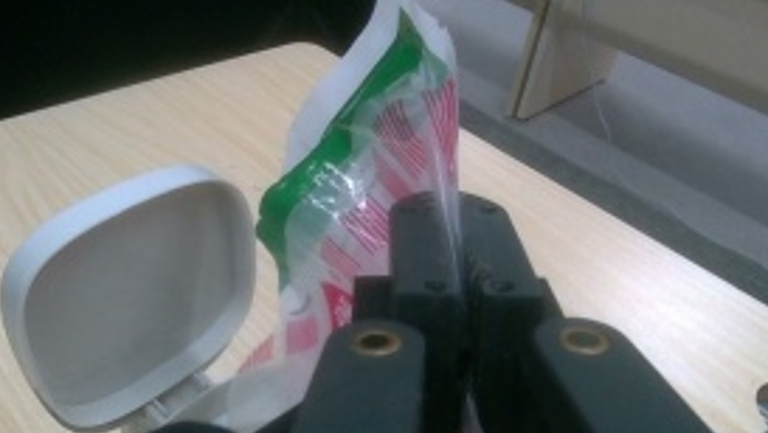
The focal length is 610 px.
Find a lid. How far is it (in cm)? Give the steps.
Position in the image: (125, 288)
Endpoints: (19, 361), (250, 215)
Size in the image = √((250 − 19)² + (361 − 215)²) = 273 px
Actual size ≈ 7.7 cm
Depth = focal length × actual size / size in the image = 610 × 7.7 / 273 = 17.2 cm
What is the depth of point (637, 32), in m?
1.595
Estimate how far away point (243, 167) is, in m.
0.477
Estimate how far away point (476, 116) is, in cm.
194.3
